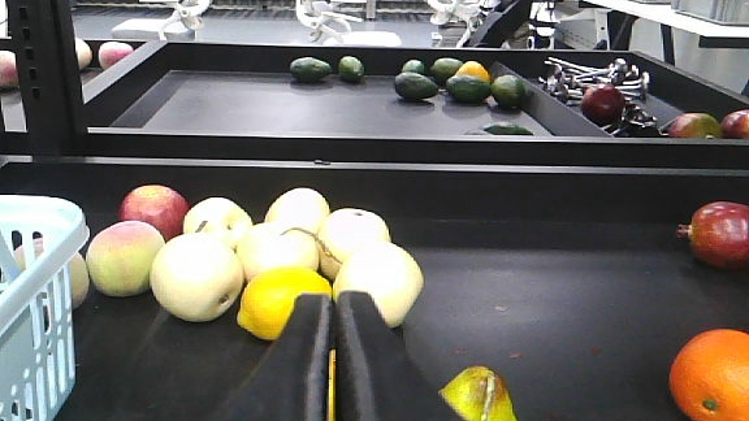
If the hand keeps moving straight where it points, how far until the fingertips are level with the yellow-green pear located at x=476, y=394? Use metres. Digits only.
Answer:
0.230
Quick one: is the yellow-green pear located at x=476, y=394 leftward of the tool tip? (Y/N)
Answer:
N
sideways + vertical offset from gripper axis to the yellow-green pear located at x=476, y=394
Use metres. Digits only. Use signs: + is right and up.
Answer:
(0.095, -0.203)
